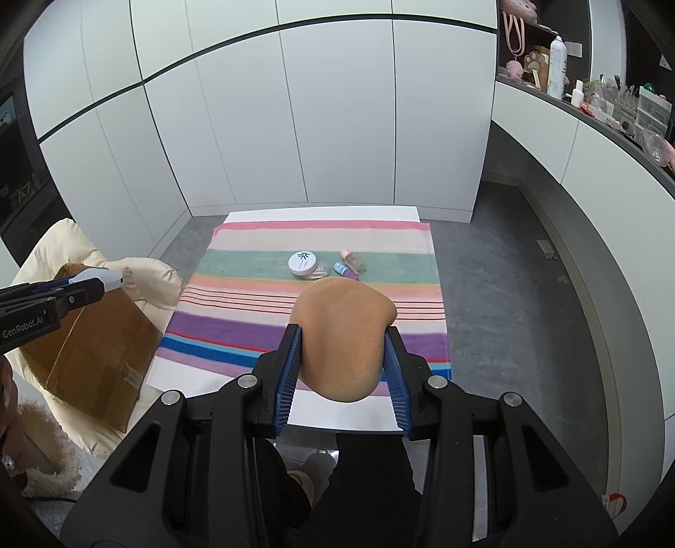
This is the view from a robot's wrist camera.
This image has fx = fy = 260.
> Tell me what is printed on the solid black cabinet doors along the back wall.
The cabinet doors are white and plain.
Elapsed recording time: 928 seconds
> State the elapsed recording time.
928 seconds
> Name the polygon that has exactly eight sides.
An octagon
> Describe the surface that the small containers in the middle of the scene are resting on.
They are resting on a cloth with multicolored stripes, spread over a white table.
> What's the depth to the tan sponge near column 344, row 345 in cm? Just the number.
10.8
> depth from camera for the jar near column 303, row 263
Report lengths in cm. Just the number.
51.0
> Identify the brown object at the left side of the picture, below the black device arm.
It is a cardboard box.
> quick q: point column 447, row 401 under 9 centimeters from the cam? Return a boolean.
true
